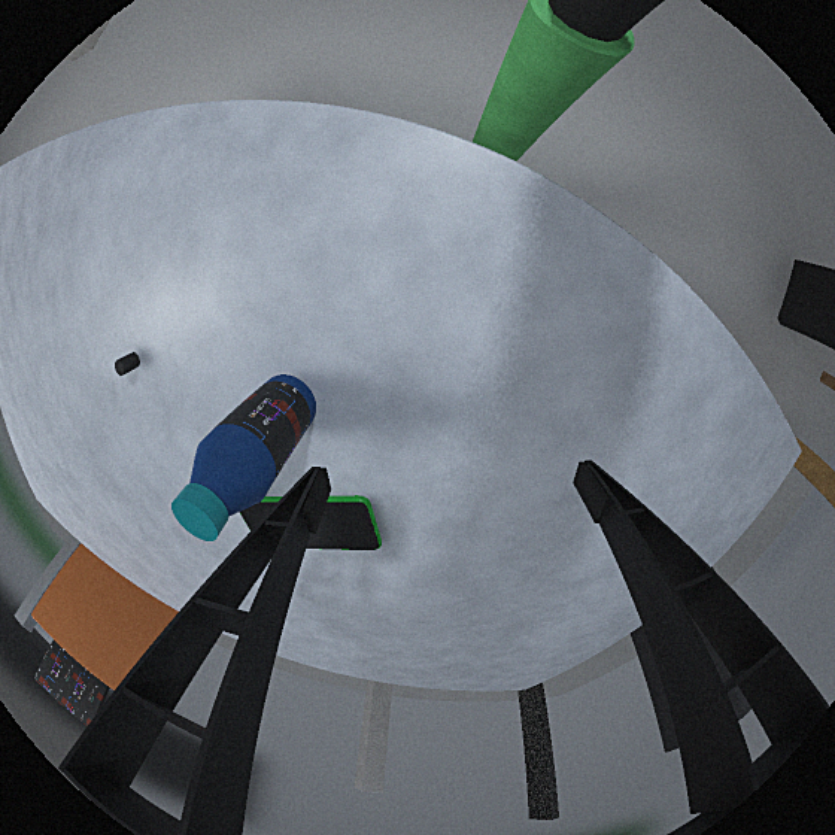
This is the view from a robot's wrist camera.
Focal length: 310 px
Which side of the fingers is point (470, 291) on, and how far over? right 2.1 centimetres
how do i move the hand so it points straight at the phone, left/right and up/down left 9.7 centimetres, down 17.0 centimetres
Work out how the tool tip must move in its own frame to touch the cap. left 30.2 centimetres, up 1.3 centimetres, forward 12.6 centimetres
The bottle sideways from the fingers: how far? left 10.8 centimetres
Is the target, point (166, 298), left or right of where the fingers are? left
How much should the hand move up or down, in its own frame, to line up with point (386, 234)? up 8.8 centimetres
